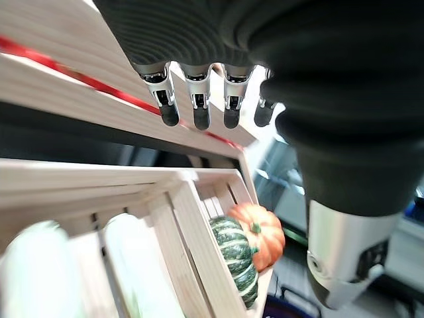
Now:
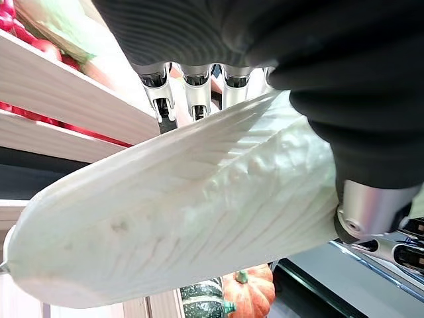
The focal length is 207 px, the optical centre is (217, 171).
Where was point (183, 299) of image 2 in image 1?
[219, 245]
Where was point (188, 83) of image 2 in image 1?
on the gripper
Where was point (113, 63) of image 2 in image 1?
hidden
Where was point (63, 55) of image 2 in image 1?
hidden
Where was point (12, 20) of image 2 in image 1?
out of view
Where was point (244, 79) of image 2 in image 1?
on the gripper
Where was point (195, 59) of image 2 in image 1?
on the gripper
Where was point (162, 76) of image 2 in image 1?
on the gripper
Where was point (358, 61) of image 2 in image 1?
on the gripper
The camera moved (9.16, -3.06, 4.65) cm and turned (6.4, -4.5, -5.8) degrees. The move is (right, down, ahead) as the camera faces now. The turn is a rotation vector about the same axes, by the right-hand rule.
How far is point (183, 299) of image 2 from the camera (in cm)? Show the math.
Same point in image 1: (219, 245)
Lens distortion: small
Without the rotation = (219, 245) rotated by (-6.4, 4.5, 5.8) degrees = (227, 273)
Shift in x = 227 - 183 = 44 px
Pixels from centre = 227 - 217 = 10 px
Depth = (focal length * move right - pixels from centre * move ahead) / shift = (207 * 9.16 - 10 * 4.65) / 44 = (1896.12 - 46.5) / 44 = 1849.62 / 44 = 42.0 cm
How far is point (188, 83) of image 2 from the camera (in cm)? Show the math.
Same point in image 1: it moves with the camera, so can't triangulate
Depth ≈ 13.7 cm
